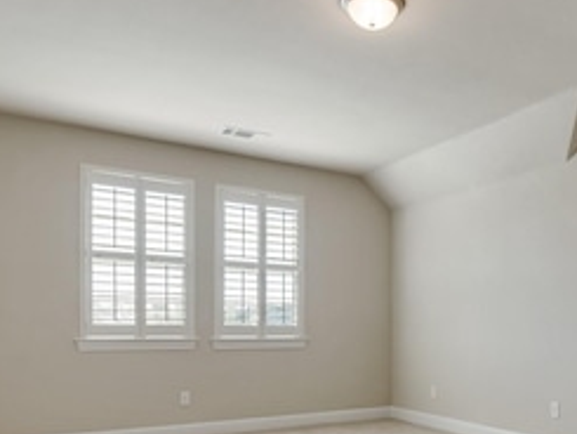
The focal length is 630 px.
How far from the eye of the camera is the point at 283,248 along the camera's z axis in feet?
21.4

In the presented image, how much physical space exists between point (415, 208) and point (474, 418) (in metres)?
2.29

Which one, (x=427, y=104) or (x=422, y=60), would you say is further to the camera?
(x=427, y=104)

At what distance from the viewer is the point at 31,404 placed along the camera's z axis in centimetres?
543

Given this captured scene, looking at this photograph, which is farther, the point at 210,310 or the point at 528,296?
the point at 210,310

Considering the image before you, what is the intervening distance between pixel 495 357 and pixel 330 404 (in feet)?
6.48

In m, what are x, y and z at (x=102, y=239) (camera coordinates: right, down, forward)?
(-1.48, 0.24, 5.86)

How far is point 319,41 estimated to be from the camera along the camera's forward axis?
12.6 feet

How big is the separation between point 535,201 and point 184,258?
3.17m

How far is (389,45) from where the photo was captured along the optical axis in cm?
383

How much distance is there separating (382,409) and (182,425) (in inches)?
83.8

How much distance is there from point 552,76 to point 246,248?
11.1 ft

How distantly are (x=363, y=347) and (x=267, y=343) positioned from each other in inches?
42.9

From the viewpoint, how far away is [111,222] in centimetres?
591

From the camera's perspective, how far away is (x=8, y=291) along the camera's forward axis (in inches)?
217

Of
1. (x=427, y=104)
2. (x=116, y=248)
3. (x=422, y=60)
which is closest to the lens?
(x=422, y=60)

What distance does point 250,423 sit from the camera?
606 cm

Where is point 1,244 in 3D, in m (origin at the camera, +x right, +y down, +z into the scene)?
(-2.12, 0.27, 5.55)

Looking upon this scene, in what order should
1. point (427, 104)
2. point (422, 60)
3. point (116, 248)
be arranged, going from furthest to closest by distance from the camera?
point (116, 248), point (427, 104), point (422, 60)

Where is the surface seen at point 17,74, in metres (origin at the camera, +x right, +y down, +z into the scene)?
(-1.65, -0.86, 4.77)

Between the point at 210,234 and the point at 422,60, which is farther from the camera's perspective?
the point at 210,234

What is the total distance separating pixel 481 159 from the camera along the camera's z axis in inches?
210

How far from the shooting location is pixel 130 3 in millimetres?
3626
